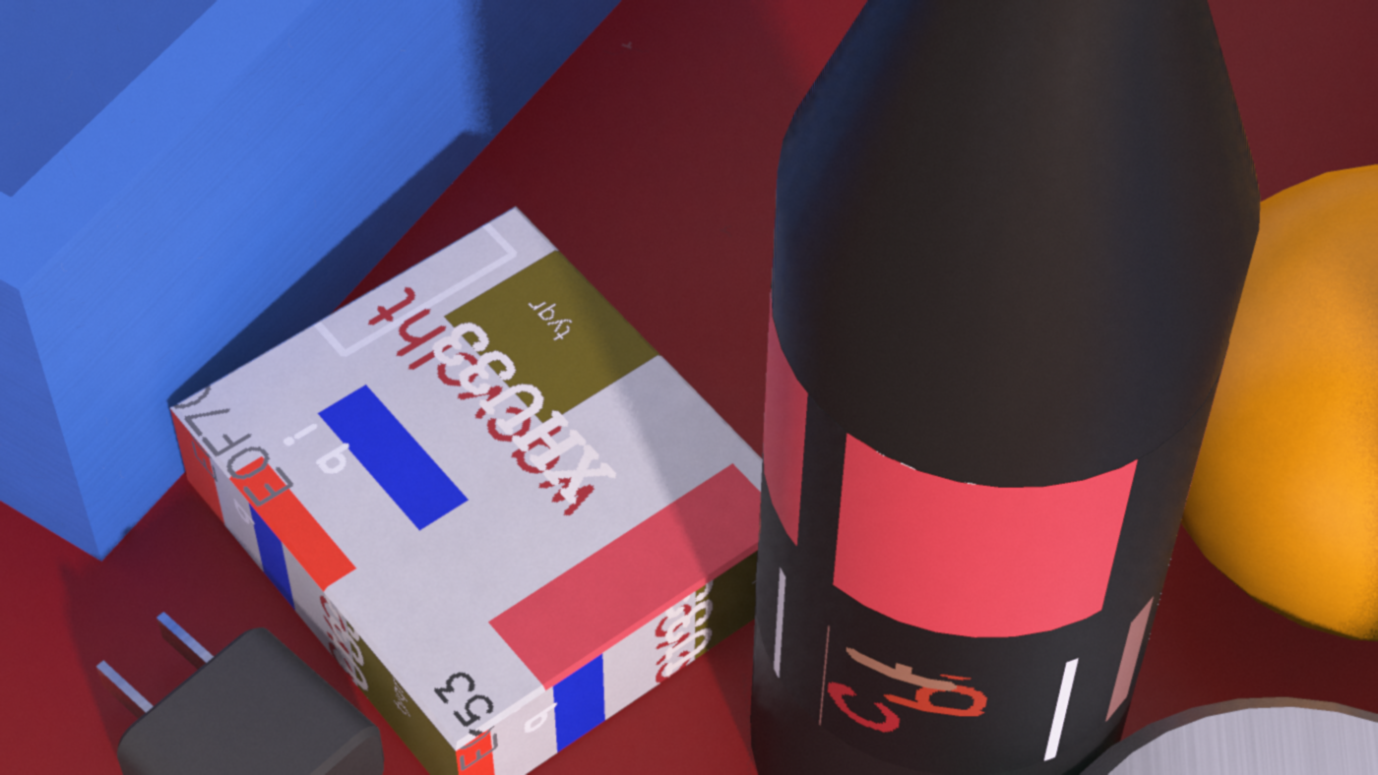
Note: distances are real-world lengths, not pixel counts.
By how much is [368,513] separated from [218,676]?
0.036 metres

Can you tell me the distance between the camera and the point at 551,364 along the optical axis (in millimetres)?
470

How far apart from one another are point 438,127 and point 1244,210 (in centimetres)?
21.0

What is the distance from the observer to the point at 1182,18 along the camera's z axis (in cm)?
30.8

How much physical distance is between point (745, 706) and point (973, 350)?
0.146 meters

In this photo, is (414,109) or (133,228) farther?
(414,109)

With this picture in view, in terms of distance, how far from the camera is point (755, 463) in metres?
0.458

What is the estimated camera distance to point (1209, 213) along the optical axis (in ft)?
1.065

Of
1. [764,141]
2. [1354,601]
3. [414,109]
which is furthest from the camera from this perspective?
[764,141]

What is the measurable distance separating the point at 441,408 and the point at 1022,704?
0.403 ft

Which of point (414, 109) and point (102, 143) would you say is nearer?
point (102, 143)

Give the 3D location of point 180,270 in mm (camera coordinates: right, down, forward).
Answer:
(-83, -19, 452)

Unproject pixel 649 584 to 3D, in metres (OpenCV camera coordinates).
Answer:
(-0.006, 0.032, 0.444)

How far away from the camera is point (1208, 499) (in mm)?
435

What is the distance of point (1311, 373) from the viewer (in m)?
0.418

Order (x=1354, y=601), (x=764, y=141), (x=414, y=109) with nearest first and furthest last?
(x=1354, y=601)
(x=414, y=109)
(x=764, y=141)

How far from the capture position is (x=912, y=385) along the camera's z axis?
33.3 centimetres

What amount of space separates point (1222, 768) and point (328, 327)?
0.553 feet

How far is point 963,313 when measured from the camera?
323 millimetres

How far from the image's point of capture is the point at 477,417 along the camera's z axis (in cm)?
46.4

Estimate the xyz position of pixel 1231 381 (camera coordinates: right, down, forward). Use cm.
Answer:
(8.4, -0.1, 42.7)

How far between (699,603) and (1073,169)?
15.6cm
